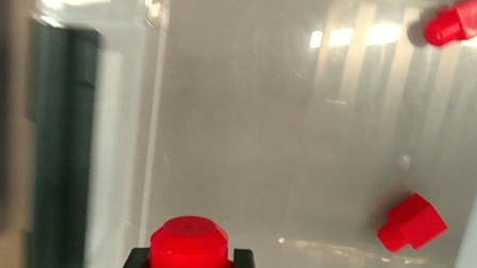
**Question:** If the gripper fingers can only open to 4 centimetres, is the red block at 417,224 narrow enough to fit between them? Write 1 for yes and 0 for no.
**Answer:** 0

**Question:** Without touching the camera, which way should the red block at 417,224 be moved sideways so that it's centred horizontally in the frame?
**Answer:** left

